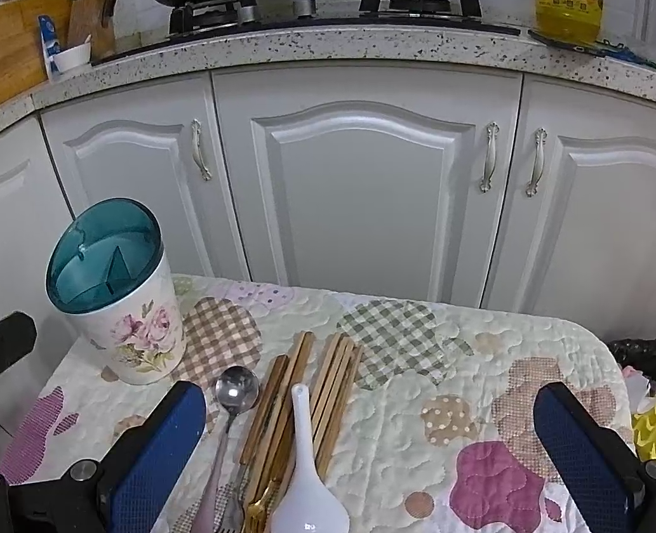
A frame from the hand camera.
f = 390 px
What's the range from the camera to pixel x=448, y=408? Answer: 30.4 cm
I'd like the distance from the camera to pixel x=619, y=269. Answer: 56.9 cm
whats closer to the camera pixel x=87, y=265 or pixel x=374, y=469 Answer: pixel x=374, y=469
Based on this photo, what's the distance between pixel x=619, y=269 and pixel x=236, y=349? Answer: 65.4 cm
So how far away from us is pixel x=308, y=149 in this picture? Answer: 57.6 cm
how far away is pixel x=308, y=149 from pixel x=87, y=265 Answer: 36.0 cm
Estimate how far pixel x=374, y=469 lies from pixel x=369, y=166 in the physical scene. Answer: 42.9 cm
